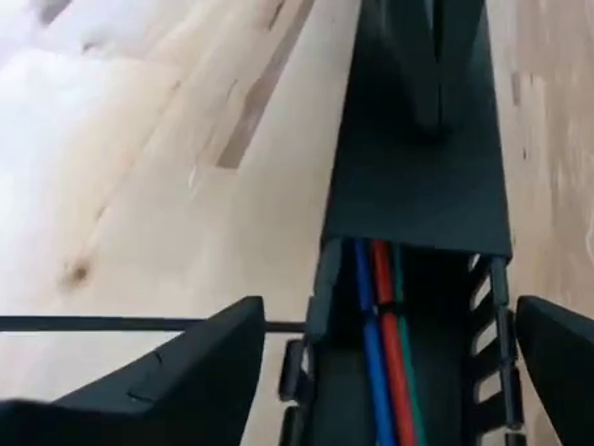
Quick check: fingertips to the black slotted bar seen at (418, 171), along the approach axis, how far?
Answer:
In the gripper's forward direction, the gap from the tips to the black slotted bar seen at (418, 171) measures 1.3 in.
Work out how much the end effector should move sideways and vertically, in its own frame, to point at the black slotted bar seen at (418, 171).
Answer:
The in-plane displacement from the gripper axis to the black slotted bar seen at (418, 171) amounts to 0.3 in right and 1.2 in up.
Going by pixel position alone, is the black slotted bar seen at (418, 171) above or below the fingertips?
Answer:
In the picture, the black slotted bar seen at (418, 171) is above the fingertips.
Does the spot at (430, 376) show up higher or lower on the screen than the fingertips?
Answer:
The spot at (430, 376) is lower in the camera image.
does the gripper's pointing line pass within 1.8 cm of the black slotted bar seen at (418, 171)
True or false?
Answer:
False
